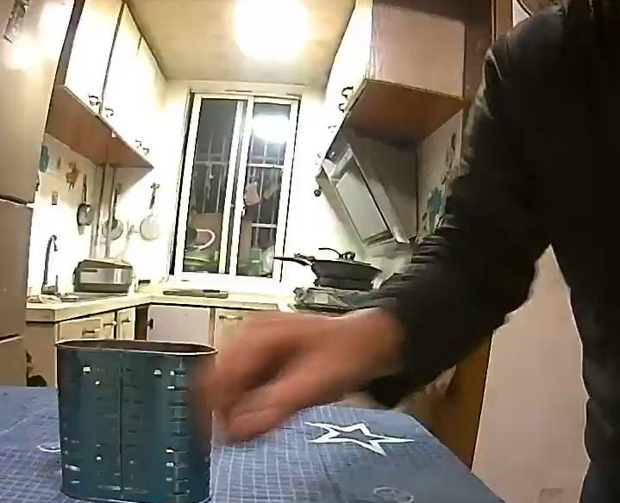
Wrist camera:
Query: If I'm looking through this camera, how far away is the spot at pixel (x=295, y=85)?
Result: 3.74 m.
Query: For this image, determine the depth of the spot at pixel (x=57, y=107).
Result: 2.18 m.
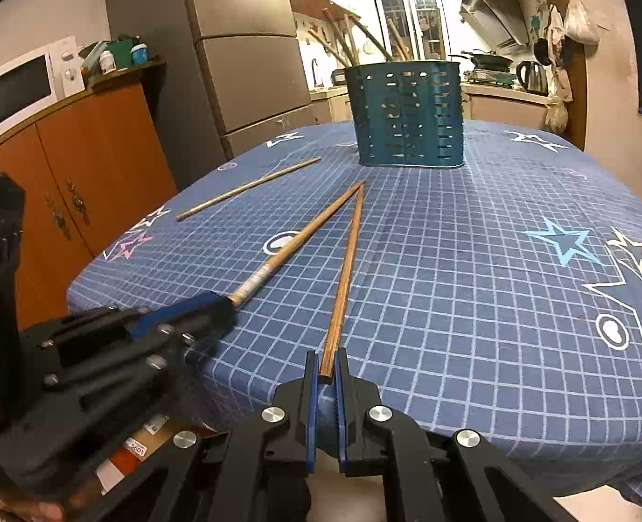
Query: If I'm looking through this camera, how far away is the spot at pixel (x=204, y=393)?
Result: 0.16 m.
Query: For this image, determine the depth of the spot at pixel (x=441, y=140).
Result: 0.31 m.
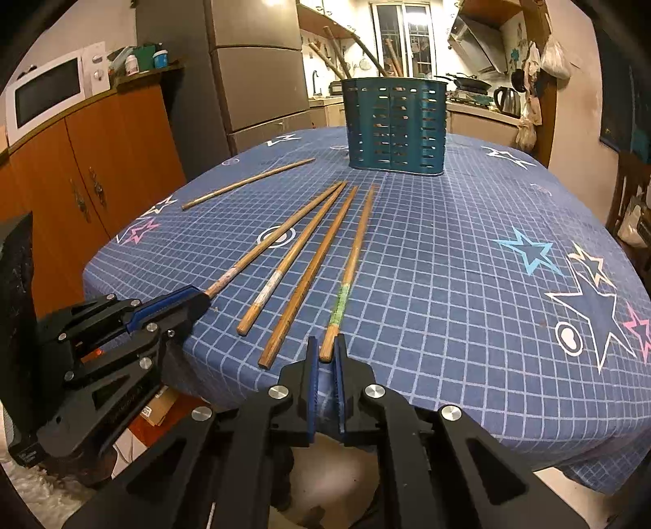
Query: If I'm looking through this camera, how far away is the spot at pixel (x=303, y=148)?
Result: 0.50 m.
Query: For this image, determine the depth of the spot at pixel (x=238, y=94).
Result: 0.69 m.
